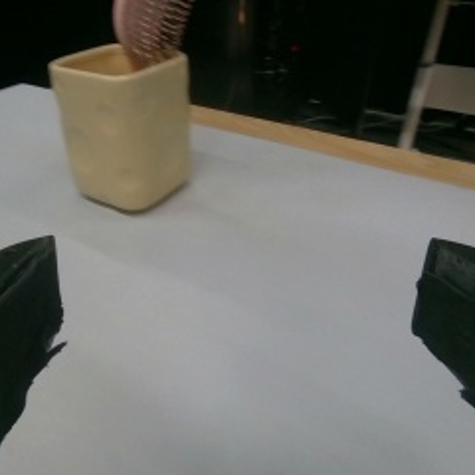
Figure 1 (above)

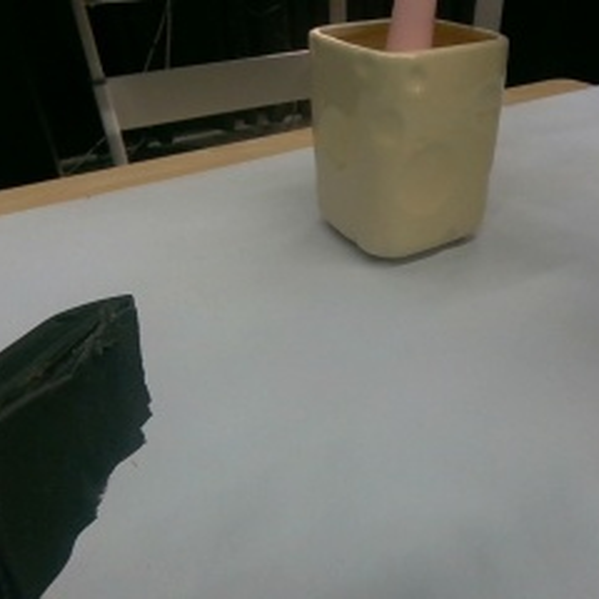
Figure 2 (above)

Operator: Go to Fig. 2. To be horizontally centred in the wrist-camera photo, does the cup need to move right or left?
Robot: left
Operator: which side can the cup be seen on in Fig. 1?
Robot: left
